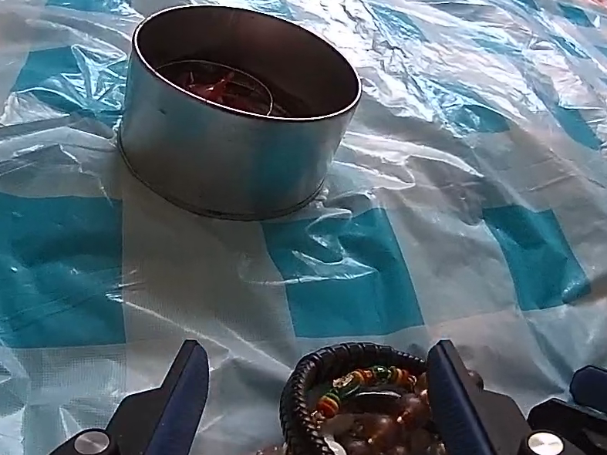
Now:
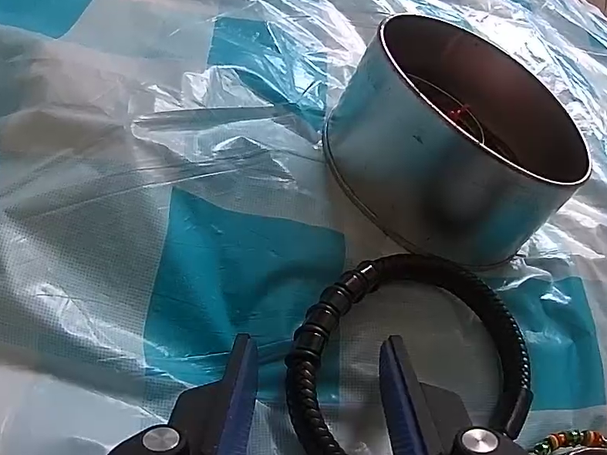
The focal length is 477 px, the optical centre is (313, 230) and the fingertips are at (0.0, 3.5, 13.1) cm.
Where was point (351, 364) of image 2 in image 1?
[133, 306]
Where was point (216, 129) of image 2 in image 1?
[14, 140]
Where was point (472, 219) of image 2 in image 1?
[239, 173]
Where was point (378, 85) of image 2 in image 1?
[137, 76]
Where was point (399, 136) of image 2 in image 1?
[152, 113]
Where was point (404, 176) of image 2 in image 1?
[164, 145]
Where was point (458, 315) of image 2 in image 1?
[235, 258]
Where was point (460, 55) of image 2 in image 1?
[239, 31]
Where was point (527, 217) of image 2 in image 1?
[302, 161]
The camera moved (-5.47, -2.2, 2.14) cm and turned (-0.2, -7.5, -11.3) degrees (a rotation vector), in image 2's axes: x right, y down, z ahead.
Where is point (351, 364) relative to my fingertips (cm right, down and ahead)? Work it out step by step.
Match in image 1: (133, 306)
Lens distortion: too large to triangulate
Estimated depth ≈ 12.6 cm
Right of the camera = (x - centre x) × depth / focal length = (351 - 313) × 12.6 / 477 = 1.0 cm
Down from the camera = (y - centre y) × depth / focal length = (364 - 230) × 12.6 / 477 = 3.5 cm
Offset = (right, down, depth) - fingertips = (1.0, 3.5, 12.6) - (0.0, 3.5, 13.1) = (1.0, 0.0, -0.5) cm
Between the fingers? yes
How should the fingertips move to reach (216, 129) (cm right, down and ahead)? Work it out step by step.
Match in image 1: (14, 140)
Lens distortion: too large to triangulate
Estimated depth ≈ 14.3 cm
Right of the camera = (x - centre x) × depth / focal length = (216 - 313) × 14.3 / 477 = -2.9 cm
Down from the camera = (y - centre y) × depth / focal length = (129 - 230) × 14.3 / 477 = -3.0 cm
Offset = (right, down, depth) - fingertips = (-2.9, -3.0, 14.3) - (0.0, 3.5, 13.1) = (-2.9, -6.5, 1.2) cm
Between the fingers? no
